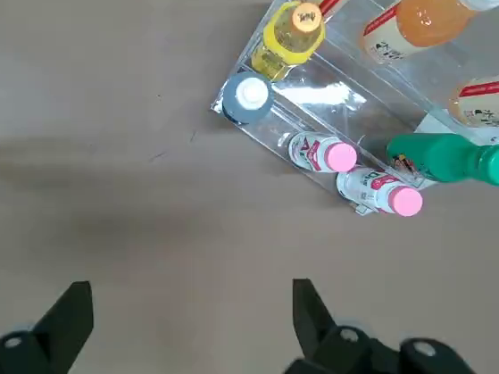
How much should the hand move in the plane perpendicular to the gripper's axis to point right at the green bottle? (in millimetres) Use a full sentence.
Move 293 mm to the right and 28 mm up to align with the green bottle.

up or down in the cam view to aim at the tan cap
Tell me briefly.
Move the hand up.

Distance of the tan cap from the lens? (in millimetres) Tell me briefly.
I'd estimate 331 mm.

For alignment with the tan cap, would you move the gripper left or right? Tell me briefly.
Right, I think.

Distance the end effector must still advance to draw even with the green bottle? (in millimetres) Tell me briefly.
276 mm or so.

